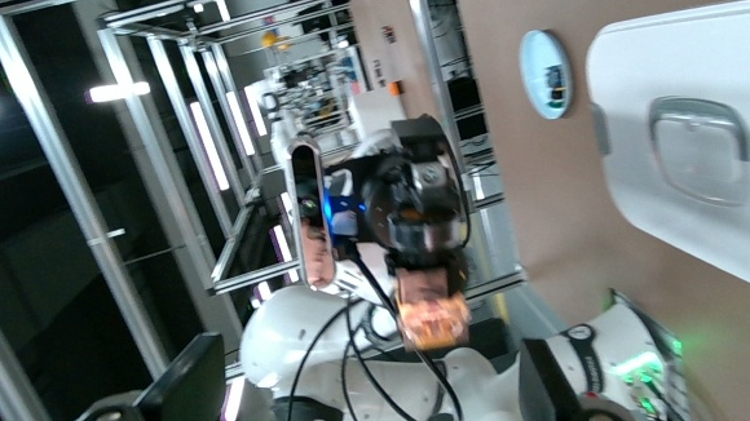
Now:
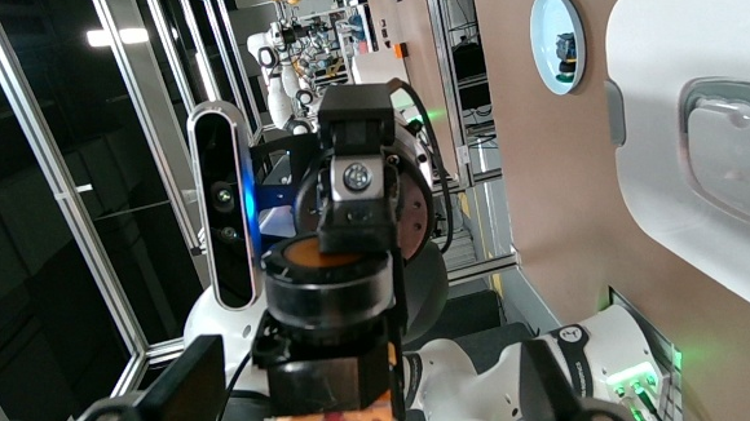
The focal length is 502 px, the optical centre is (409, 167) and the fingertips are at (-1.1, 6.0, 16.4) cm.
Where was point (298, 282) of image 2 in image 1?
[411, 225]
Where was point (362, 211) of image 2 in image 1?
[436, 193]
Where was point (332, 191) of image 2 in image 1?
[415, 183]
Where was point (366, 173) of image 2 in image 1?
[435, 171]
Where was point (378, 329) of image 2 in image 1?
[451, 257]
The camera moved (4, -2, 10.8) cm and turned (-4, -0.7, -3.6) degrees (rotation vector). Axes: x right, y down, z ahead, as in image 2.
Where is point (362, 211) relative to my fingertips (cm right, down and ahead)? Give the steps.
Same point in image 1: (436, 193)
Lens distortion: small
Corrected for the turn = (436, 193) rotated by (4, 0.7, 3.6) degrees = (442, 160)
Parallax in x = 442 - 362 = 80 px
Pixels from centre = 442 - 409 = 33 px
Depth = (focal length · move right - pixels from centre · move ahead) / parallax = (502 · 4 - 33 · 10.8) / 80 = (2008 - 356.4) / 80 = 1651.6 / 80 = 20.6 cm
Right of the camera = (x - centre x) · depth / focal length = (362 - 409) · 20.6 / 502 = -1.9 cm
Down from the camera = (y - centre y) · depth / focal length = (211 - 167) · 20.6 / 502 = 1.8 cm
Offset = (right, down, depth) - fingertips = (-1.9, 1.8, 20.6) - (-1.1, 6.0, 16.4) = (-0.8, -4.2, 4.2) cm
Between the fingers? no
